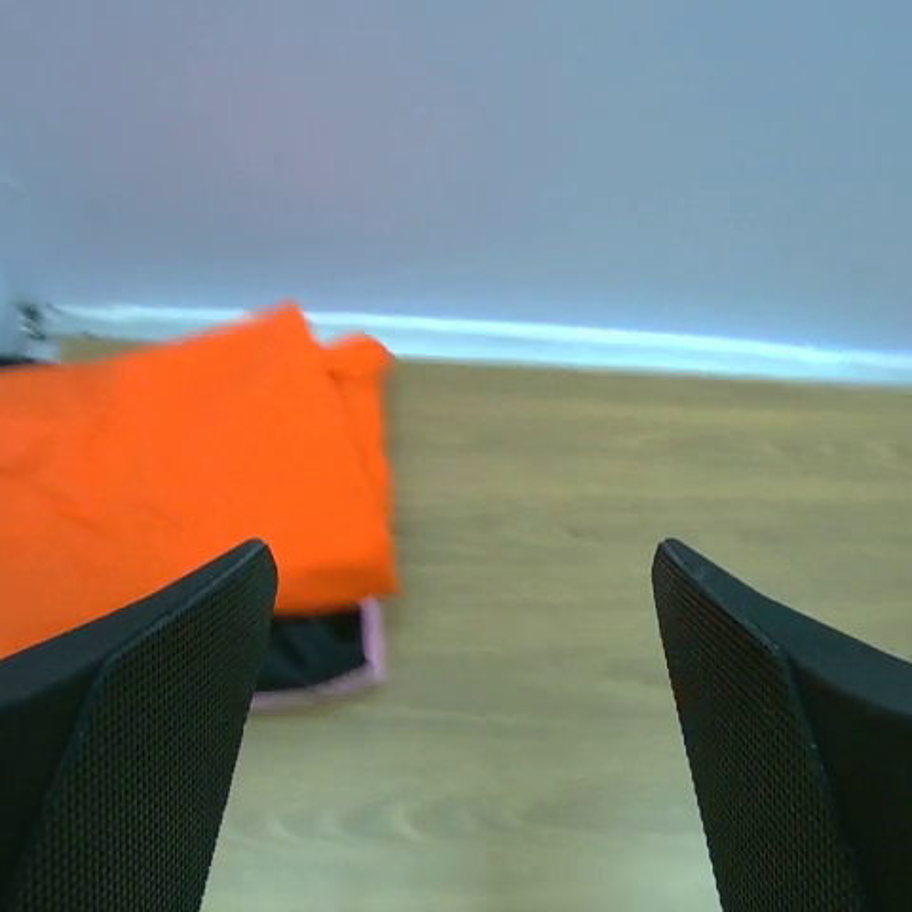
Tell me the gap between the fingertips and the folded bright orange t-shirt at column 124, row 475. Report lengths in cm. Roughly is fine. Digits only.
30
